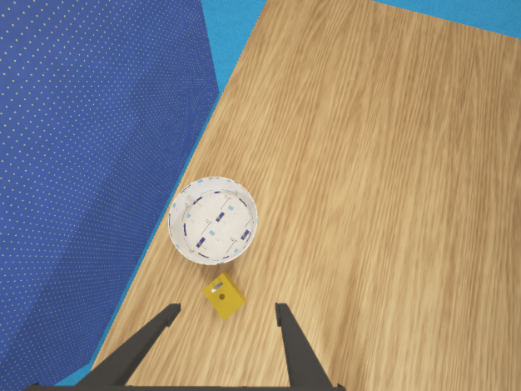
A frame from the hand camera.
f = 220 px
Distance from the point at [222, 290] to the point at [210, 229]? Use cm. 14cm
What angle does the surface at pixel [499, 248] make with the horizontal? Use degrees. 0°
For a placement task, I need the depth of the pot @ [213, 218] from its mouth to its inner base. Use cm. 7cm
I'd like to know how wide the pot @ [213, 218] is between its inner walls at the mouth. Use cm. 17cm
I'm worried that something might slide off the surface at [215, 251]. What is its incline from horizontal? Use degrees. 0°
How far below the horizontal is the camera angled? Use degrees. 73°
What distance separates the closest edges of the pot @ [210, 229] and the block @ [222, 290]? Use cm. 2cm
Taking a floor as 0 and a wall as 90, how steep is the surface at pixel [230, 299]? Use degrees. 0°
